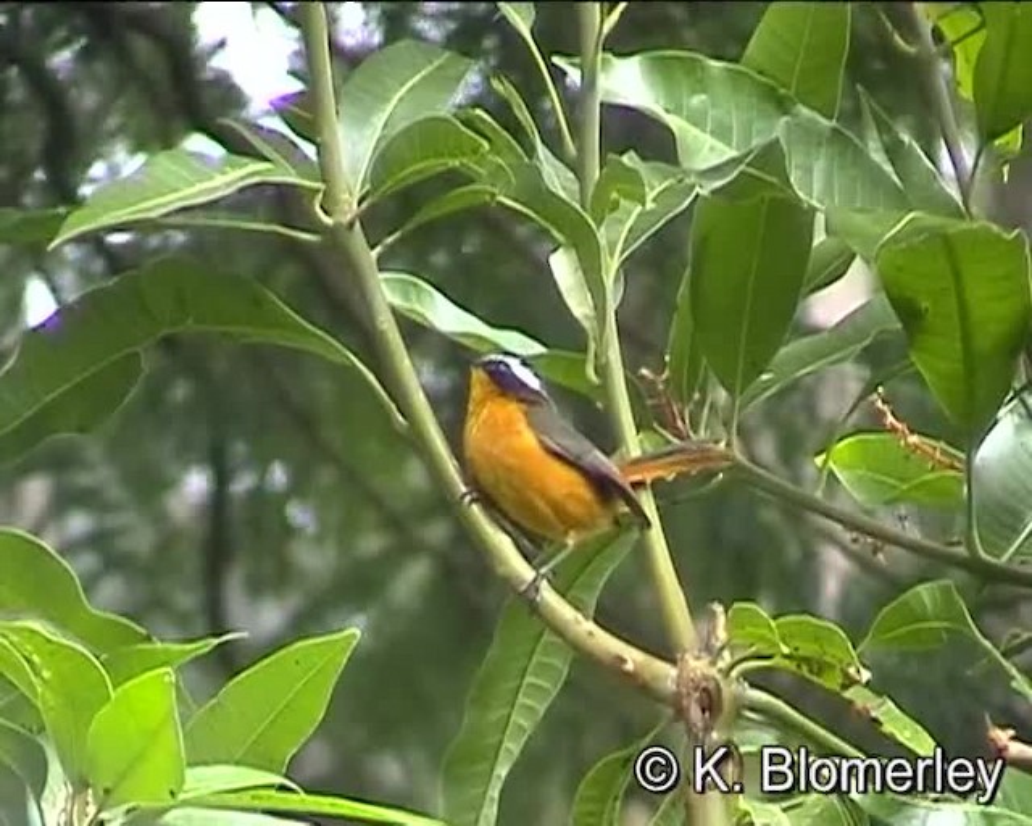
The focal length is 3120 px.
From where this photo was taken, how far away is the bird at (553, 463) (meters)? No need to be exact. 1.51 m
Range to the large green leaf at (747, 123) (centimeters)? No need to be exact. 144 cm
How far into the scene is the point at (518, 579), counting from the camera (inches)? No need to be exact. 53 in
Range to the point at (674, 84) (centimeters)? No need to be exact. 145 cm
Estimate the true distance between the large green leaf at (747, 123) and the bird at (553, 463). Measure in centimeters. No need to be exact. 20 cm
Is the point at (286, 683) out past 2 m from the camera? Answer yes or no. no
